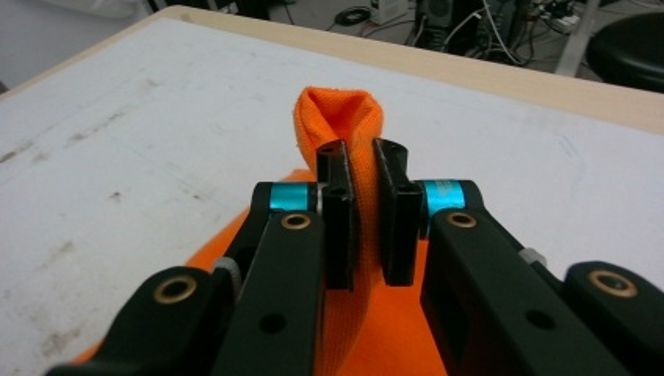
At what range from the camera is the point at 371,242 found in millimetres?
100

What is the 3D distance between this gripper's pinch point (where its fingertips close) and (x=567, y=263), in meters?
0.146

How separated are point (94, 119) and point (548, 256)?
43.2cm

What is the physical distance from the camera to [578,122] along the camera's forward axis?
251 mm

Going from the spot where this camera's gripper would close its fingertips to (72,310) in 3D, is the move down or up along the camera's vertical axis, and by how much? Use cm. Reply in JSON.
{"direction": "down", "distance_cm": 7.2}

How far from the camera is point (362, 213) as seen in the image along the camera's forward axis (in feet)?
0.327

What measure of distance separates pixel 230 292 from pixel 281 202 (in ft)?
0.094

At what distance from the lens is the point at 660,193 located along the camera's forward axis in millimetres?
204

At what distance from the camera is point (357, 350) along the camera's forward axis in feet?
0.559

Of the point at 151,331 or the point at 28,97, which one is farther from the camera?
the point at 28,97

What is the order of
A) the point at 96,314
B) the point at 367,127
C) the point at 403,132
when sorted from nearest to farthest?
1. the point at 367,127
2. the point at 96,314
3. the point at 403,132

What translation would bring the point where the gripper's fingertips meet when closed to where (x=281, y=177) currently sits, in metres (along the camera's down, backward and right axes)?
(-0.014, -0.151, -0.048)

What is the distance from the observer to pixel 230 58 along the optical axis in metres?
0.407

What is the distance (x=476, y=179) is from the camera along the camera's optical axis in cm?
23.2

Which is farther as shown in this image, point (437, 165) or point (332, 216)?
point (437, 165)

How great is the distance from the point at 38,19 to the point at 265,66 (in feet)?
3.165

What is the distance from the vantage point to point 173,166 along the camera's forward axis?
0.293m

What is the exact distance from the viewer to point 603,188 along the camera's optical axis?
21.2 centimetres

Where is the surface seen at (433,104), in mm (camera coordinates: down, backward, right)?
(-72, -292, 87)

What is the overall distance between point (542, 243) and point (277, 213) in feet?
0.590

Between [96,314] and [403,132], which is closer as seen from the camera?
[96,314]

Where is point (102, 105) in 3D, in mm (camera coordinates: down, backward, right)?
(-93, -383, -259)

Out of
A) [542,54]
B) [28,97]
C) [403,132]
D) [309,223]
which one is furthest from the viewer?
[542,54]

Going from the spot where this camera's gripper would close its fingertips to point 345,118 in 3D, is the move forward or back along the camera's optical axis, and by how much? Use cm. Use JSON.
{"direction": "forward", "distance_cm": 2.9}

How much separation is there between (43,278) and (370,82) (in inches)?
12.00

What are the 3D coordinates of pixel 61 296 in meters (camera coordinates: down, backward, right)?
(0.073, -0.224, -0.179)
